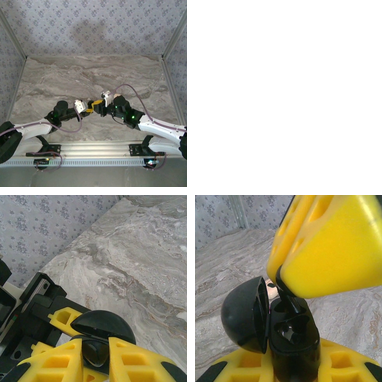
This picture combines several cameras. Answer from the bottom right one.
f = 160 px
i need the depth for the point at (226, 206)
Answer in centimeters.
73.0
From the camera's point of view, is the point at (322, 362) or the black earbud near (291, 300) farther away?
black earbud near (291, 300)
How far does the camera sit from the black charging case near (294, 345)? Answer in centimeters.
5.6
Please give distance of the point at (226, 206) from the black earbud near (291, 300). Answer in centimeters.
81.1
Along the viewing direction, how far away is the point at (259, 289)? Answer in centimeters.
7.8
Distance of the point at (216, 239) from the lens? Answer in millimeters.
662
